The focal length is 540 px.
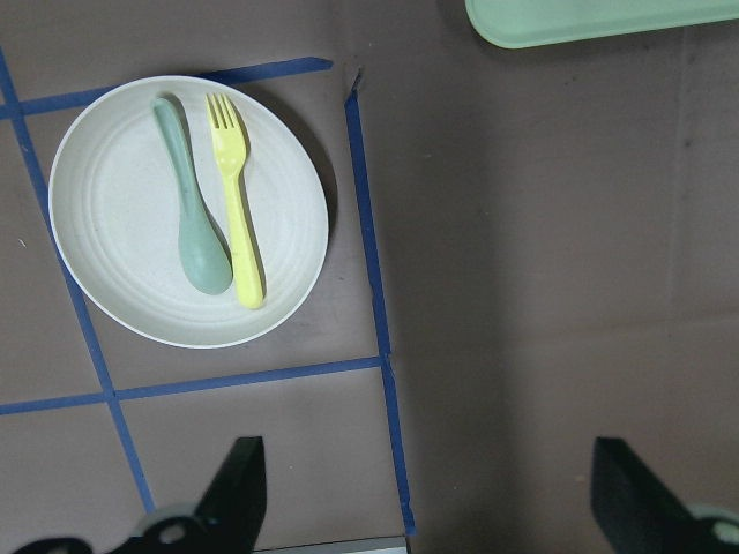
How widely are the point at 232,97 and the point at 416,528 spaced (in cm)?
42.5

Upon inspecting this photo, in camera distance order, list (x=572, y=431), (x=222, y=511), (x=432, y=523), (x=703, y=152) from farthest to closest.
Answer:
1. (x=432, y=523)
2. (x=572, y=431)
3. (x=703, y=152)
4. (x=222, y=511)

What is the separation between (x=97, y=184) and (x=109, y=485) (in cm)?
28.6

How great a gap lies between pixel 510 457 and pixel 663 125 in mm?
312

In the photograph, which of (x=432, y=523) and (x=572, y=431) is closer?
(x=572, y=431)

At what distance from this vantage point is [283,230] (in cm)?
42.2

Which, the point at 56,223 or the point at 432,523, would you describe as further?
the point at 432,523

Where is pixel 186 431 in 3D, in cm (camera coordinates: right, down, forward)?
(-17.3, 13.9, 48.5)

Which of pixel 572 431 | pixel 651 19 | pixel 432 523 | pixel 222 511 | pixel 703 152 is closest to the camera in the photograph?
pixel 222 511

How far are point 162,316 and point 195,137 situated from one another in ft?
0.49

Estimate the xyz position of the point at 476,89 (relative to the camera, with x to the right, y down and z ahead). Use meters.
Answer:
(0.070, -0.135, 0.390)

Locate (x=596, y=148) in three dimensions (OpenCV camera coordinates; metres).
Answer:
(0.164, -0.096, 0.406)

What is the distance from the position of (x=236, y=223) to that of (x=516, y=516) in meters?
0.39

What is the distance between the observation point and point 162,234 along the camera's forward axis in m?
0.42

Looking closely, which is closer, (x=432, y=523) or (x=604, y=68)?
(x=604, y=68)

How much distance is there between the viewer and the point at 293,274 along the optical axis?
427 mm

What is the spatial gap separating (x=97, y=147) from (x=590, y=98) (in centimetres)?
36.0

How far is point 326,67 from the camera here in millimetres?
384

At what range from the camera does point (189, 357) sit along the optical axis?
1.515 feet

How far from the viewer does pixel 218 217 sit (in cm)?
42.1

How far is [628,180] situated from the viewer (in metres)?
0.41

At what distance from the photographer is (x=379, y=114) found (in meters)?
0.40

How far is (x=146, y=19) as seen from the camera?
1.219 ft
